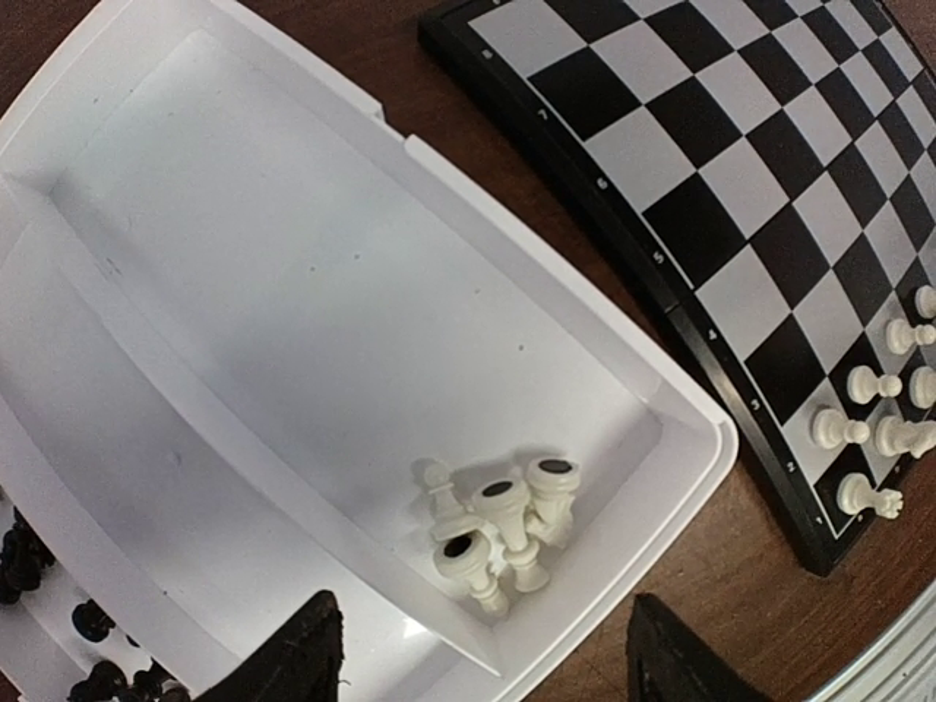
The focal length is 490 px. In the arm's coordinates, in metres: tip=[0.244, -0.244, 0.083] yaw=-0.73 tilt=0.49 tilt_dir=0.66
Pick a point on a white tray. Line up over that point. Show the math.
White tray: pixel (268, 307)
Where the gripper would land: (469, 542)
Gap right in the image ≈ -0.070 m
Gap up in the image ≈ 0.075 m
Image right, in the arm's axes = (cos(yaw), sin(yaw)) = (cos(-0.73), sin(-0.73)) = (0.745, -0.667)
Image up, in the arm's axes = (-sin(yaw), cos(yaw)) = (0.667, 0.745)
Move = gap right · image right + gap up · image up = -0.070 · (0.745, -0.667) + 0.075 · (0.667, 0.745) = (-0.002, 0.103) m
Goal = tip + move = (0.244, -0.244) + (-0.002, 0.103) = (0.242, -0.141) m
Length of the move = √((-0.002)² + 0.103²) = 0.103 m
Already lined up (within 0.02 m)? 0.103 ≥ 0.02, so no
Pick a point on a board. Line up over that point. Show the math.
Board: pixel (739, 146)
Where the gripper would land: (469, 542)
Gap right in the image ≈ 0.103 m
Gap up in the image ≈ 0.142 m
Image right, in the arm's axes = (cos(yaw), sin(yaw)) = (cos(-0.73), sin(-0.73)) = (0.745, -0.667)
Image up, in the arm's axes = (-sin(yaw), cos(yaw)) = (0.667, 0.745)
Move = gap right · image right + gap up · image up = 0.103 · (0.745, -0.667) + 0.142 · (0.667, 0.745) = (0.171, 0.037) m
Goal = tip + move = (0.244, -0.244) + (0.171, 0.037) = (0.415, -0.207) m
Length of the move = √(0.171² + 0.037²) = 0.175 m
Already lined up (within 0.02 m)? 0.175 ≥ 0.02, so no
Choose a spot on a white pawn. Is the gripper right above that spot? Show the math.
White pawn: pixel (834, 430)
Where the gripper would land: (469, 542)
Gap right in the image ≈ 0.139 m
Gap up in the image ≈ 0.032 m
Image right, in the arm's axes = (cos(yaw), sin(yaw)) = (cos(-0.73), sin(-0.73)) = (0.745, -0.667)
Image up, in the arm's axes = (-sin(yaw), cos(yaw)) = (0.667, 0.745)
Move = gap right · image right + gap up · image up = 0.139 · (0.745, -0.667) + 0.032 · (0.667, 0.745) = (0.125, -0.069) m
Goal = tip + move = (0.244, -0.244) + (0.125, -0.069) = (0.369, -0.313) m
Length of the move = √(0.125² + (-0.069)²) = 0.143 m
Lined up (within 0.02 m)? 0.143 ≥ 0.02, so no
